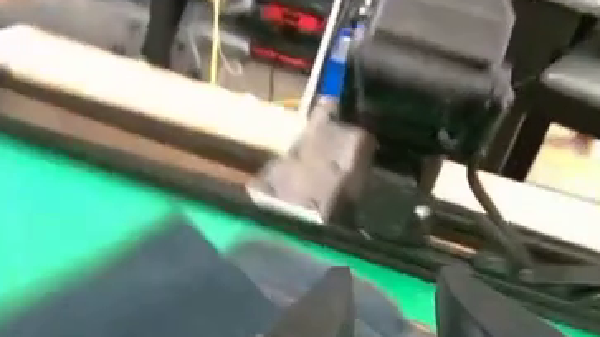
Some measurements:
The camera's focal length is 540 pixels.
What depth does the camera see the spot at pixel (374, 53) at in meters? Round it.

0.26 m.

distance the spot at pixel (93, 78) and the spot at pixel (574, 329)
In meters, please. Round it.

0.42 m.

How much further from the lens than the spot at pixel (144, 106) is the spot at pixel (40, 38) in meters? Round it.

0.08 m.

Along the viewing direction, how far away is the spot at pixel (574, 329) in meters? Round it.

0.31 m.

